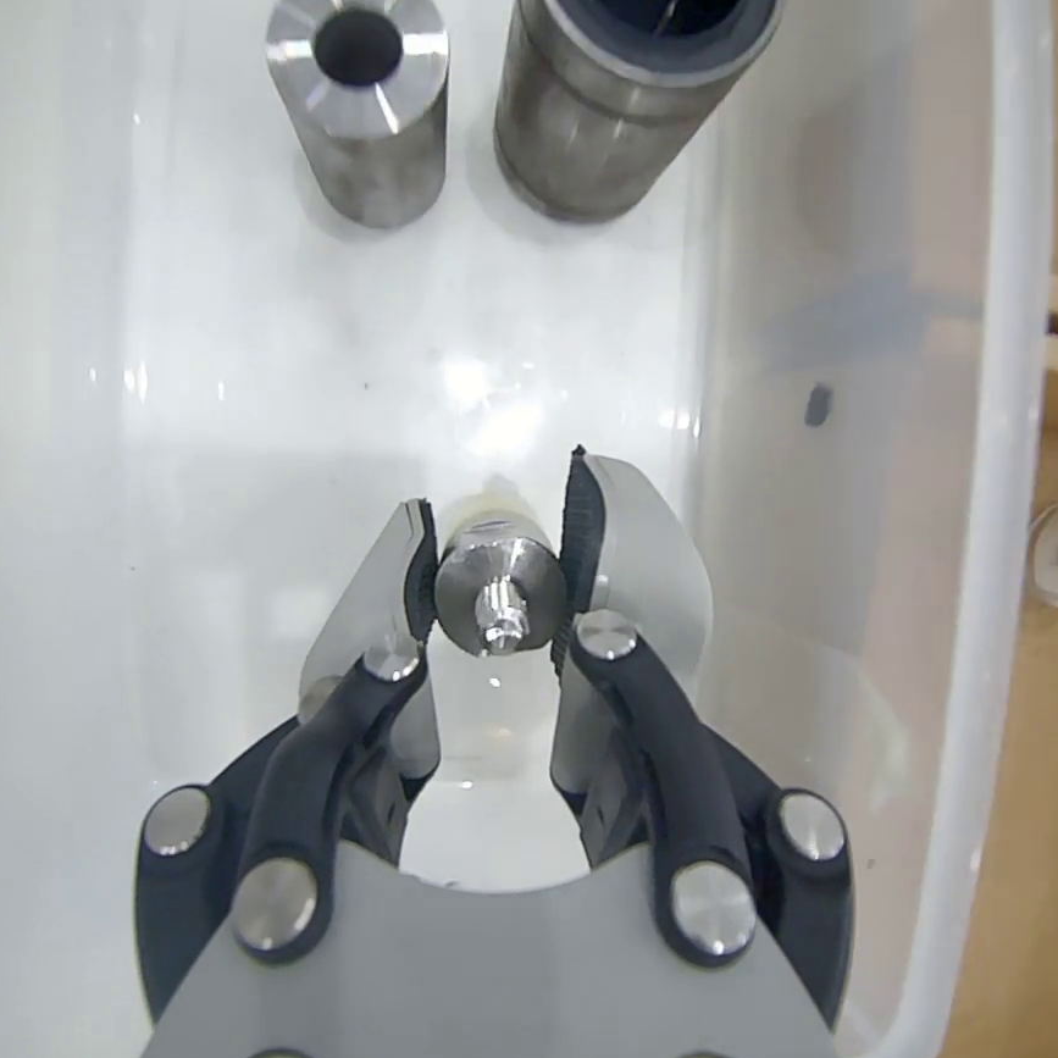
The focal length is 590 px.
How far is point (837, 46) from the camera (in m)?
0.126
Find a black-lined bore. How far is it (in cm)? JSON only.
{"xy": [632, 43], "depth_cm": 10.5}
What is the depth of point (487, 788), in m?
0.190
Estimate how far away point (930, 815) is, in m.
0.100
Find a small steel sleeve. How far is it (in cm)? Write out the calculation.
Pixel: (360, 116)
Endpoints: (292, 125), (448, 58)
Size in pixels = √((448 − 292)² + (125 − 58)²) = 170 px
Real size ≈ 3.6 cm
Distance = focal length × real size / size in pixels = 590 × 3.6 / 170 = 12.5 cm
